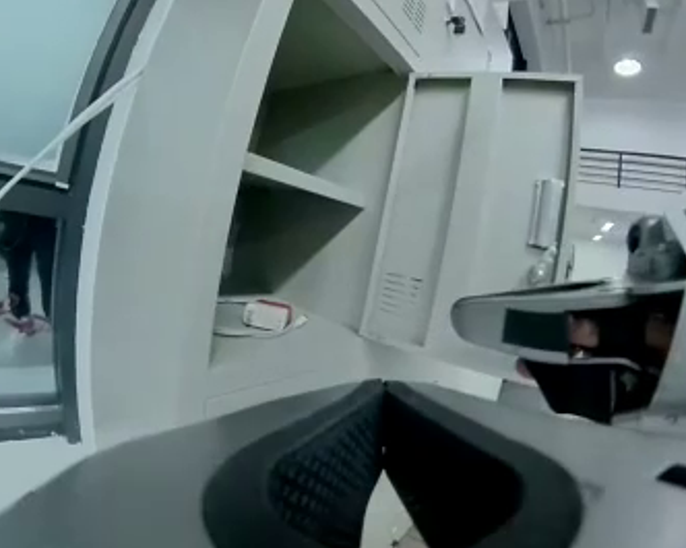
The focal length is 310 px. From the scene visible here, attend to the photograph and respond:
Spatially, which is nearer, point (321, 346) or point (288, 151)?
point (321, 346)

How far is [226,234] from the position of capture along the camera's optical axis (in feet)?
0.859

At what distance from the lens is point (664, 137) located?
361.5 centimetres

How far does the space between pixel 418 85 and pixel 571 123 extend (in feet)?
0.787

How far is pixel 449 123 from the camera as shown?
1.319ft

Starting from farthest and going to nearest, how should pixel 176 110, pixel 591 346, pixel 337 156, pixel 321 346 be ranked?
pixel 337 156, pixel 321 346, pixel 176 110, pixel 591 346

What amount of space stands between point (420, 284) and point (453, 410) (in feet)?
1.183

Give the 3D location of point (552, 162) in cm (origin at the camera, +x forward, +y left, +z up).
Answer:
(33.7, -27.5, 14.2)

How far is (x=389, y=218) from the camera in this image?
1.487 ft

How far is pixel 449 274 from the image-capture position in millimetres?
403

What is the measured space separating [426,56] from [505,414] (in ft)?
1.788

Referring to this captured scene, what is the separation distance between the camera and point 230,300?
521 mm

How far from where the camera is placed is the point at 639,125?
12.904 ft

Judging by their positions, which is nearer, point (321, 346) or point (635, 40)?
point (321, 346)

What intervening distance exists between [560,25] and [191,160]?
5945 mm

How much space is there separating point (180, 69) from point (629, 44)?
620.9 cm

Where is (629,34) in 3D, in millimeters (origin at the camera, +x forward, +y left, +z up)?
(2678, -4274, 3513)

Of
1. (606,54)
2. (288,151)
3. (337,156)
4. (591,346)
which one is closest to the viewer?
(591,346)

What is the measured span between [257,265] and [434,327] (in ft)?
1.349

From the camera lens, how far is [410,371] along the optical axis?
1.997 ft

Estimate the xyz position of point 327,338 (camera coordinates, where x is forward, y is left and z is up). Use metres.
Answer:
(0.444, 0.022, -0.091)

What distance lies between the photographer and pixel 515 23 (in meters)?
3.423
